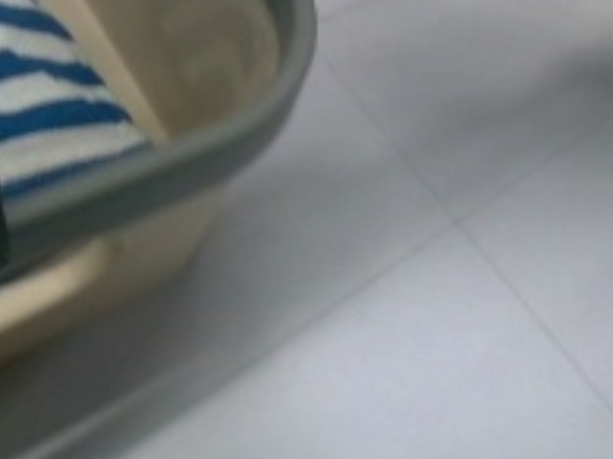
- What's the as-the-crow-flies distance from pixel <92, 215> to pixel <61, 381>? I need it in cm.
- They're about 8.3 cm apart.
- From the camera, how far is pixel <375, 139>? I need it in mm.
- Somewhere near 237 mm.
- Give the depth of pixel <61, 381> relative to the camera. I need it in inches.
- Close to 6.8 in.
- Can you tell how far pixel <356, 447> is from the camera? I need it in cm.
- 18.7 cm, roughly.
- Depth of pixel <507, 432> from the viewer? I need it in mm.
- 203 mm or so.
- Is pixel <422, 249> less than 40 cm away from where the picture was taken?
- yes
